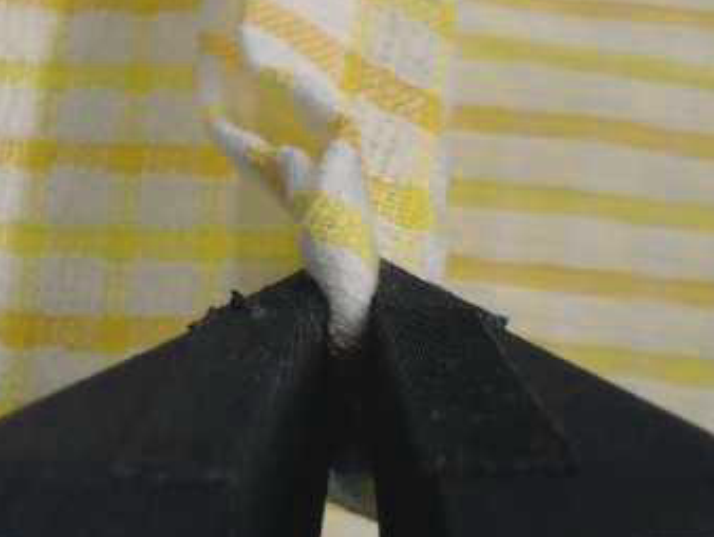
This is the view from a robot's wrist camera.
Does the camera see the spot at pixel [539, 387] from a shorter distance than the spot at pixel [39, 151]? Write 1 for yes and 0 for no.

1

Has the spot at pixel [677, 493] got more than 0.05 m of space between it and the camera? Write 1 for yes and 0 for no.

1

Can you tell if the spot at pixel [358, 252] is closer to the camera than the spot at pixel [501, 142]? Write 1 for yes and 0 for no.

1

